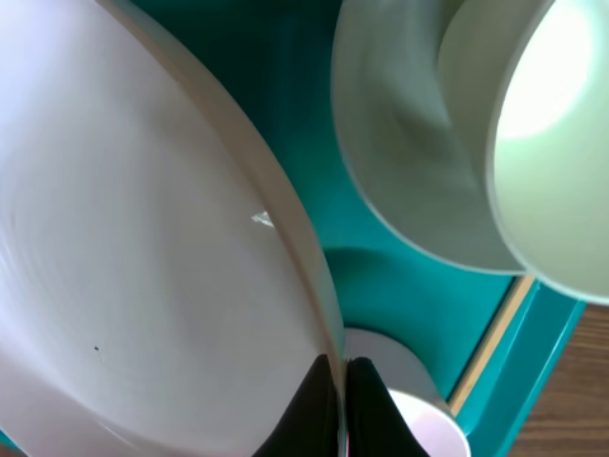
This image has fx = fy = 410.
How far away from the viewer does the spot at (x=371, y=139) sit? Its depth is about 5.4 inches.
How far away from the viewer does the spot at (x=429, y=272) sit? Its depth is about 7.3 inches.
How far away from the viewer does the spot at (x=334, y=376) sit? Its depth is about 3.2 inches.
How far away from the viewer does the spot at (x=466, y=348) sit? Its depth is about 8.1 inches.
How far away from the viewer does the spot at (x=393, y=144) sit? Its depth is about 5.6 inches.
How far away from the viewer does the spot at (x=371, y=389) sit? Its depth is about 2.9 inches.
